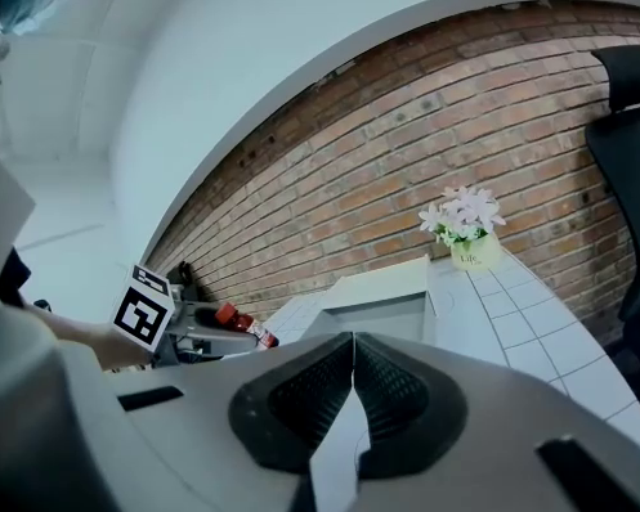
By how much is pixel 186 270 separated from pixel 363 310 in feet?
4.575

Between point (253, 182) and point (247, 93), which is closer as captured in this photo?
point (247, 93)

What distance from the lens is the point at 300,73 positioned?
43.0cm

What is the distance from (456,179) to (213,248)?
3.979 feet

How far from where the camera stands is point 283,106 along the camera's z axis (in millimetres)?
604

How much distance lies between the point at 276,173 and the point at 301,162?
0.409 feet

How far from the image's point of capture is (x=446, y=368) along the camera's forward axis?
0.203 feet

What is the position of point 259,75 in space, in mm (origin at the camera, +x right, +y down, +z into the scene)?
(-214, -558, 466)

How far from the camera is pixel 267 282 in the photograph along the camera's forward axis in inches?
36.92

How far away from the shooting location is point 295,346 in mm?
94

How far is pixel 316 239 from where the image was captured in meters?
0.721

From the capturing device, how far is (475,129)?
0.358 metres

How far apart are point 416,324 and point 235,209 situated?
0.884m

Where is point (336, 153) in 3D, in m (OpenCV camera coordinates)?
(0.047, -0.330, 0.577)

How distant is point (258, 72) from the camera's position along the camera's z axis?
466 mm

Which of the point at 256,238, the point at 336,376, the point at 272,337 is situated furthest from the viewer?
the point at 256,238

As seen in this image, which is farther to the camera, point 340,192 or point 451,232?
point 340,192

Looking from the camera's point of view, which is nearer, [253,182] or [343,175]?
[343,175]

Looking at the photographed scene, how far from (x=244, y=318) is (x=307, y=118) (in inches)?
25.05

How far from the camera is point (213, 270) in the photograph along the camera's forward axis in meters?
1.174

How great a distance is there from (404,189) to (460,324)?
1.316 ft

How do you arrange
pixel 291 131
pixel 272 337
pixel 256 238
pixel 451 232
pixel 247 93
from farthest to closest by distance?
pixel 256 238
pixel 291 131
pixel 247 93
pixel 451 232
pixel 272 337

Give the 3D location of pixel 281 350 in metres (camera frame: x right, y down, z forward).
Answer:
(-0.019, 0.045, 0.090)
